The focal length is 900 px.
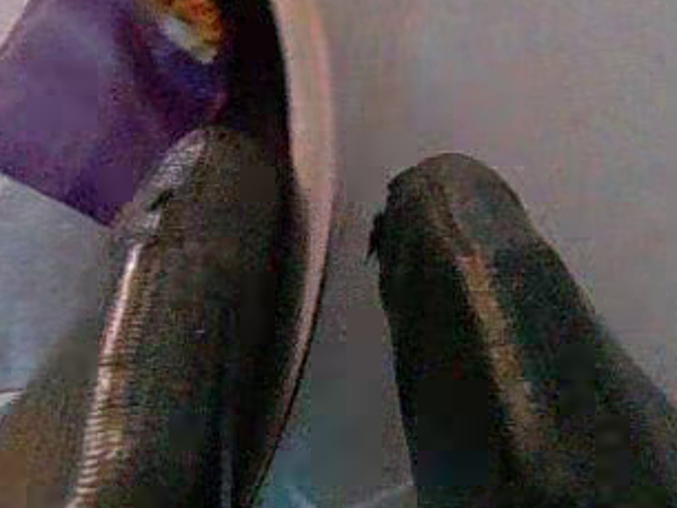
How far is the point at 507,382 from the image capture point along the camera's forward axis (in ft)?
0.22

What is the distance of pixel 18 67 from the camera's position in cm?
11.3

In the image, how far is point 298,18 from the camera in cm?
11.0

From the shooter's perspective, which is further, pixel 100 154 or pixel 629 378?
pixel 100 154

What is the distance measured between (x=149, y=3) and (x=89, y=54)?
0.01 meters

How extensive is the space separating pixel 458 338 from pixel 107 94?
60 millimetres

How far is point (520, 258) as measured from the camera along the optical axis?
0.242 feet

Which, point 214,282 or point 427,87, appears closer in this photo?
point 214,282

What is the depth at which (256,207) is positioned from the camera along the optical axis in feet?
0.27

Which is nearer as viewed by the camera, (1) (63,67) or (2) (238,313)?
(2) (238,313)

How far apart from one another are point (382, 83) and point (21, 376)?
0.210ft

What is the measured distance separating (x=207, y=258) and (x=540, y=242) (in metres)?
0.03

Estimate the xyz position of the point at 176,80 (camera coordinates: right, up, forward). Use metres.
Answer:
(-0.021, 0.023, 0.115)

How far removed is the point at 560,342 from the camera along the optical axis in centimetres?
6.8

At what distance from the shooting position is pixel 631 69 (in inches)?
4.47

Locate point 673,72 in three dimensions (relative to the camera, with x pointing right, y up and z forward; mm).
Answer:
(40, 22, 111)

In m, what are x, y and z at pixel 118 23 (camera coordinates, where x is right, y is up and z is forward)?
(-0.029, 0.031, 0.115)

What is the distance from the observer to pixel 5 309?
0.10 m

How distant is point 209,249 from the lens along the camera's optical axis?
0.234 feet

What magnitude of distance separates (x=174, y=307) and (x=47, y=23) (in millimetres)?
66
